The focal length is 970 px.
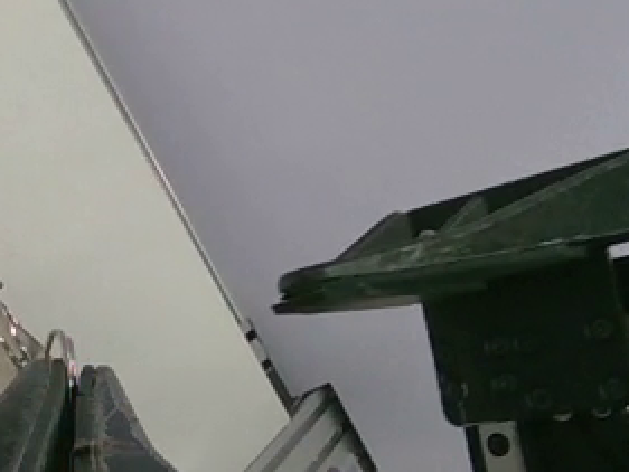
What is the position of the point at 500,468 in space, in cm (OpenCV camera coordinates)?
(4.5, 5.9, 25.8)

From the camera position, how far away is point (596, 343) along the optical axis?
0.799 ft

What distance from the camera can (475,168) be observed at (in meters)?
0.827

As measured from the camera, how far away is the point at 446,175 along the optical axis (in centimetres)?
83.6

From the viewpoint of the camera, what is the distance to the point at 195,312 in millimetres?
801

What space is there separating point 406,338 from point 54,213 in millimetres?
343

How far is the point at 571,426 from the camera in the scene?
0.253 meters

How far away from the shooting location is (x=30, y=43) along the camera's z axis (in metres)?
0.764

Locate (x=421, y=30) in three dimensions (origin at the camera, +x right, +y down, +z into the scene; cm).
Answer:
(8.0, -16.4, 81.5)

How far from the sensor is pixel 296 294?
0.212 m

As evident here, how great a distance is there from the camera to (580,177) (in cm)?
23.7

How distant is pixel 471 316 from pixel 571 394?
30 millimetres

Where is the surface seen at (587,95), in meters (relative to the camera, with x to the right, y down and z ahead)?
(0.198, -0.105, 0.790)

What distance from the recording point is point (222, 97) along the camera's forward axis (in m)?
0.880

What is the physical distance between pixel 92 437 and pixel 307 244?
2.570 ft

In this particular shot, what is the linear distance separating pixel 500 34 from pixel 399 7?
0.265ft

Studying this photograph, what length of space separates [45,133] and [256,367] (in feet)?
0.898

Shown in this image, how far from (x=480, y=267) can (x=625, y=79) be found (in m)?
0.602
